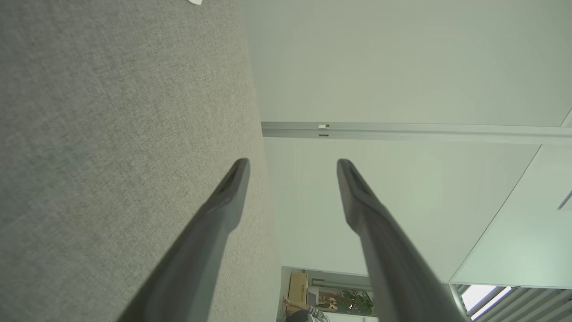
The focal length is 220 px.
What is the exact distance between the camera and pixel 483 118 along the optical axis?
59.1 cm

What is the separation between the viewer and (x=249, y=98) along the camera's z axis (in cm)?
34.1

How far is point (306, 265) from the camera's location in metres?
1.184

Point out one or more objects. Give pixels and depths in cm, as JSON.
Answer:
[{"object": "counter", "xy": [112, 111], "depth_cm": 11.6}]

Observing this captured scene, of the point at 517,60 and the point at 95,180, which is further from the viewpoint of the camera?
the point at 517,60

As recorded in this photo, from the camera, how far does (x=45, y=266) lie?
8.9 centimetres

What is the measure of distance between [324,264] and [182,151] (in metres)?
1.173

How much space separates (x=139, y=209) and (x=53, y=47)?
9.5 centimetres

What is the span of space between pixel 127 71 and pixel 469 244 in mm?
1144

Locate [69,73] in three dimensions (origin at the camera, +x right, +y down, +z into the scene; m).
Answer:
(-0.098, -0.037, 0.095)

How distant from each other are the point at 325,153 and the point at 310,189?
0.610ft

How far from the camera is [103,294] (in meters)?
0.116

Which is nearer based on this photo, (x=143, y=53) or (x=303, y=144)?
(x=143, y=53)

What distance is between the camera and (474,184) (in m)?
0.688

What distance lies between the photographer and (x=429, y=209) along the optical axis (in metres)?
0.776

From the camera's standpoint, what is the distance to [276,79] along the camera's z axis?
68.6 cm

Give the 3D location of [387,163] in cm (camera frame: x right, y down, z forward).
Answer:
(34.3, 3.1, 73.3)

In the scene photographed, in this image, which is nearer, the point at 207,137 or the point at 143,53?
the point at 143,53
